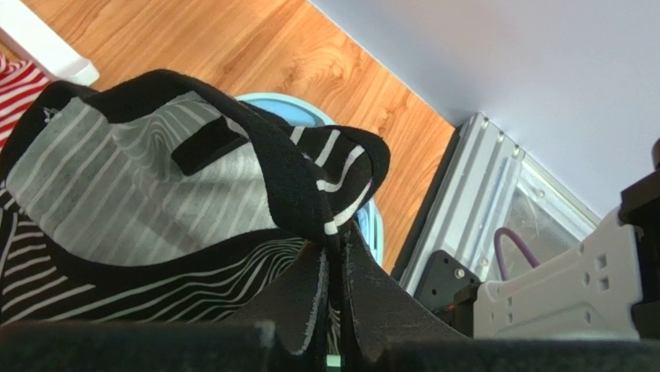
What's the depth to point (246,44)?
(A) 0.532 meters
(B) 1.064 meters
A
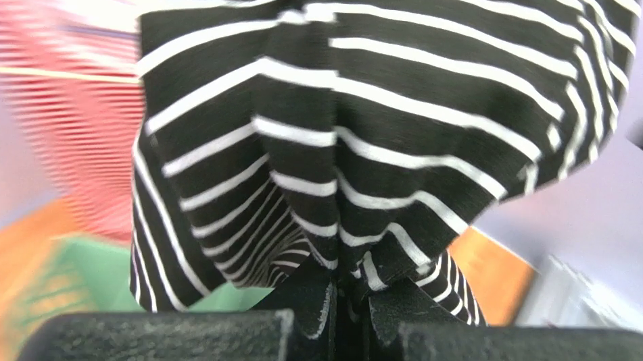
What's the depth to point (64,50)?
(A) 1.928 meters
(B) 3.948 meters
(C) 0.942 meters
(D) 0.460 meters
D
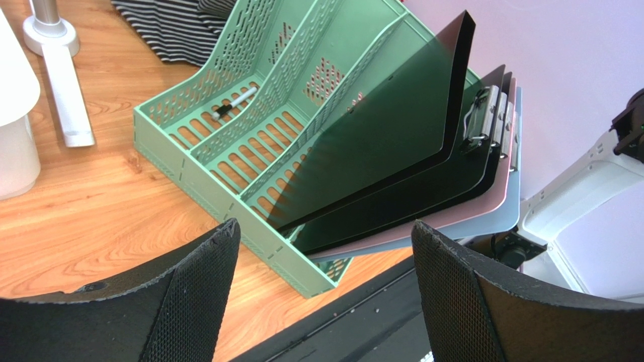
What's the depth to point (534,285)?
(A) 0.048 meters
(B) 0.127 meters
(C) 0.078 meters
C
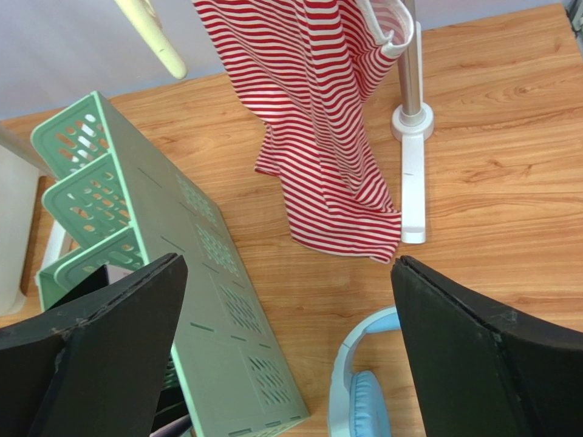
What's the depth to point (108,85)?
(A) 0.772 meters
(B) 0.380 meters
A
